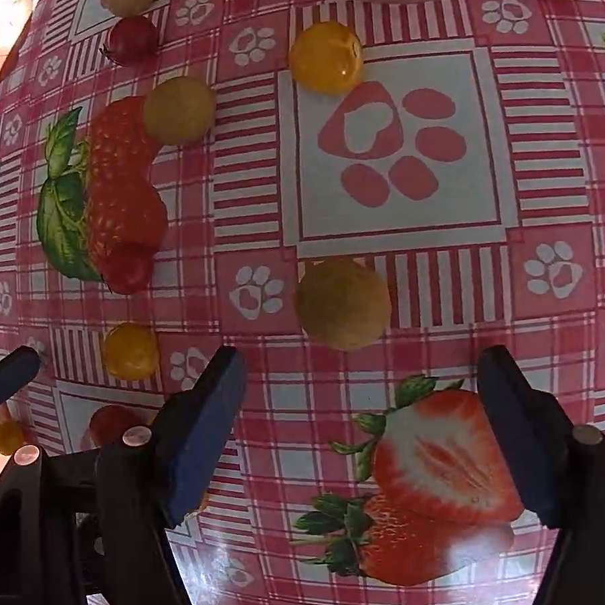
Width across the tan fruit at x=342, y=303, please. (in centimeters) Return JSON.
=> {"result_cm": 2.8}
I'd like the distance from the camera to the yellow fruit at x=328, y=52. (in centimeters) Return JSON.
=> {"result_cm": 11.7}
Using depth, how far is the tan fruit at x=342, y=303 from the yellow fruit at x=328, y=52? (in centimeters) Return JSON.
=> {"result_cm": 7.6}
